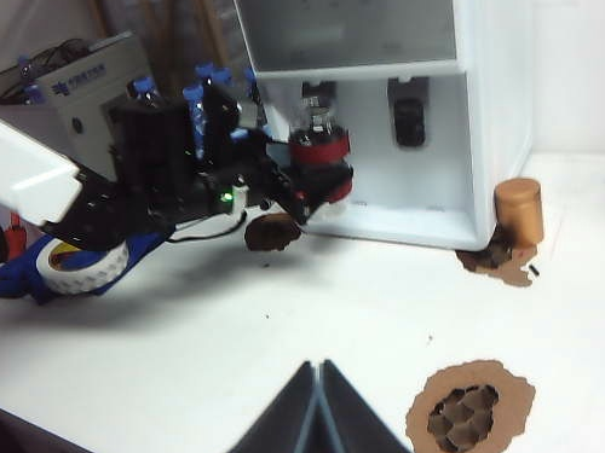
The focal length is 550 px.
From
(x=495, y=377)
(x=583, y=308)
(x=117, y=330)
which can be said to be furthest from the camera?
(x=117, y=330)

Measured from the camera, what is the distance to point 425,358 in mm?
505

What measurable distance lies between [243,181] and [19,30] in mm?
2063

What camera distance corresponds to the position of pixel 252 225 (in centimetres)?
77.3

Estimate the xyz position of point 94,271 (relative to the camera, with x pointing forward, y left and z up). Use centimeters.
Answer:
(70.6, 26.5, -5.7)

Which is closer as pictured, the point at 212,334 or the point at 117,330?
the point at 212,334

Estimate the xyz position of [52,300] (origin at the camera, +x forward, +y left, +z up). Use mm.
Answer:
(730, 329, -97)

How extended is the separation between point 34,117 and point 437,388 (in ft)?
6.159

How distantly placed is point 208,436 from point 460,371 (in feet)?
0.751

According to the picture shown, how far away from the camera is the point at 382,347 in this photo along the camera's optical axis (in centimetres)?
52.7

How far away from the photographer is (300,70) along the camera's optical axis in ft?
1.876

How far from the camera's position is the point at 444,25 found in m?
0.478

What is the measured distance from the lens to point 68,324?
67.7cm

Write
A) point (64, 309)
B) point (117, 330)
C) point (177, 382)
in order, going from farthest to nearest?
1. point (64, 309)
2. point (117, 330)
3. point (177, 382)

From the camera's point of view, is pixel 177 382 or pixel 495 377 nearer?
pixel 495 377

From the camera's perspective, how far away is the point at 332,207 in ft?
1.951

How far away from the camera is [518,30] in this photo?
612 millimetres

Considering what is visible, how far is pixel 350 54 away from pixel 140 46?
1.876 m

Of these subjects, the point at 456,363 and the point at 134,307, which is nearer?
the point at 456,363

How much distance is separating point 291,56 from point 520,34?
10.43 inches

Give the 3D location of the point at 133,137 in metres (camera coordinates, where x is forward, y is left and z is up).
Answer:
(0.481, 0.146, 0.078)

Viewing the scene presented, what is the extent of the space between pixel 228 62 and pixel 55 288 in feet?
5.395

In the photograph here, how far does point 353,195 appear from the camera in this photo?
0.710 m
